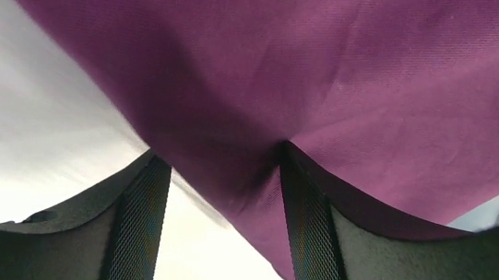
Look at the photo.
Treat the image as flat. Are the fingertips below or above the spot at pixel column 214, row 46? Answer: In the image, the fingertips are below the spot at pixel column 214, row 46.
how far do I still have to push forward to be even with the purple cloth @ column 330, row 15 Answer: Looking down the gripper's axis, the fingertips are behind the purple cloth @ column 330, row 15 by 1.9 cm.
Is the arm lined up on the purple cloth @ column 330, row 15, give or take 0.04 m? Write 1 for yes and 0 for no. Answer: 0
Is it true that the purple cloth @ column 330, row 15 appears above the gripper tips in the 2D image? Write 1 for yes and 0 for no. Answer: 1.
